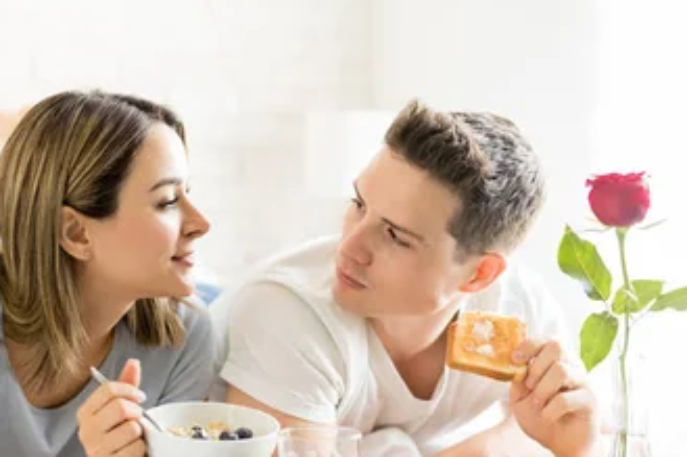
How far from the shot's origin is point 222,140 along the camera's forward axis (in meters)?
3.82

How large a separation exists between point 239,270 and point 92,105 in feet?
7.05

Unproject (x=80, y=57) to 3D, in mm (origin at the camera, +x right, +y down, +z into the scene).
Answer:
(-738, -481, 3509)

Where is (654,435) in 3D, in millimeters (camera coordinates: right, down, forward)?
(563, 375, 2317)

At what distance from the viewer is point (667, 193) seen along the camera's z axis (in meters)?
3.40

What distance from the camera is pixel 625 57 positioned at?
3541 millimetres

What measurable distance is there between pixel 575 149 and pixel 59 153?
221cm

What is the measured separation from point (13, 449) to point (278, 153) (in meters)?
2.29

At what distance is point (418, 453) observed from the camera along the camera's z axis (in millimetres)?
2065

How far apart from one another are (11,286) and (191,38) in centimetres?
212

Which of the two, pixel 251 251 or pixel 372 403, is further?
pixel 251 251

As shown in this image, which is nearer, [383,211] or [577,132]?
[383,211]

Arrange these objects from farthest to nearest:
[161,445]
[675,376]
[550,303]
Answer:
[675,376], [550,303], [161,445]

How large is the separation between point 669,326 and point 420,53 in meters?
1.24

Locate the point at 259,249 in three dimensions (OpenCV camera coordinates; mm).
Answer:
(-261, 65, 3925)

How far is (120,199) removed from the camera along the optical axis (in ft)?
5.69

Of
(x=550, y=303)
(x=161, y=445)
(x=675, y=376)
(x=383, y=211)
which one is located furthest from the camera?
(x=675, y=376)

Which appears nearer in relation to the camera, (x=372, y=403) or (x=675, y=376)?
(x=372, y=403)

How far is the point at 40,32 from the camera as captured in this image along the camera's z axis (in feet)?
11.2

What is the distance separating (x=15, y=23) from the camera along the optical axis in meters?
3.38

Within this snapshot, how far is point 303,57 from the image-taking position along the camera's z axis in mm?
4036

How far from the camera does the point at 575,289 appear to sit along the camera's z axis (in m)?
3.64

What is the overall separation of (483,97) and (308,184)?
64 cm
